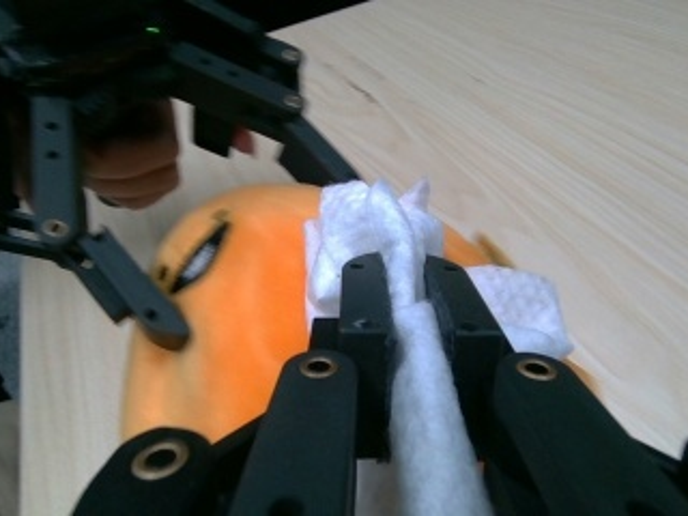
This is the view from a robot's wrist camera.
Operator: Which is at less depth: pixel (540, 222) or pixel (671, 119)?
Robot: Pixel (540, 222), it seems.
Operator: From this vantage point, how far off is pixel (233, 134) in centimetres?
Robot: Its depth is about 19.3cm.
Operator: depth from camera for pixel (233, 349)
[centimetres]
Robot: 11.0cm from the camera.
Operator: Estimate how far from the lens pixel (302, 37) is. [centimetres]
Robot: 47.5cm, roughly.
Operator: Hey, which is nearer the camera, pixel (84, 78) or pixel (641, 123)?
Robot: Pixel (84, 78), by the look of it.
